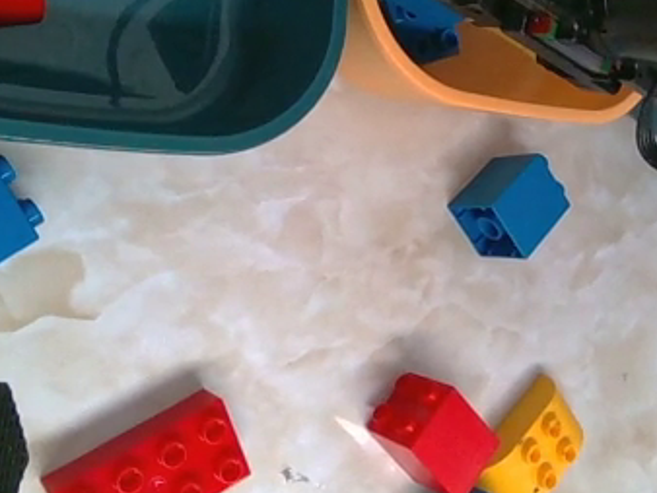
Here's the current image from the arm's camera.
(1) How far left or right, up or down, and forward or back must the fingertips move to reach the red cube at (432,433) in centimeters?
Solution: Getting the fingertips onto the red cube at (432,433) requires moving 2.5 cm right, 16.6 cm down and 15.6 cm forward.
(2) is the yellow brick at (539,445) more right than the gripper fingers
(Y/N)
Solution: Y
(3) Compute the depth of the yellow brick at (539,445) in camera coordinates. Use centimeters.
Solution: In camera coordinates, the yellow brick at (539,445) has a depth of 34.8 cm.
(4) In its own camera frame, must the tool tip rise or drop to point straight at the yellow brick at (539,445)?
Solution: To line up on the yellow brick at (539,445), the camera view shows the gripper should go down.
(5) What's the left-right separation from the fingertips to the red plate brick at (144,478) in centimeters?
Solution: Measured sideways from the fingers, the position of the red plate brick at (144,478) is 7.6 cm left.
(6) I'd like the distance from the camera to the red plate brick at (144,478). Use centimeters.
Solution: In this image, the depth of the red plate brick at (144,478) is roughly 25.9 cm.
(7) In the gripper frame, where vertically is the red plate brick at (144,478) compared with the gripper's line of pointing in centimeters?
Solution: From the hand camera's perspective, the red plate brick at (144,478) is offset from the gripper centerline by 14.3 cm down.
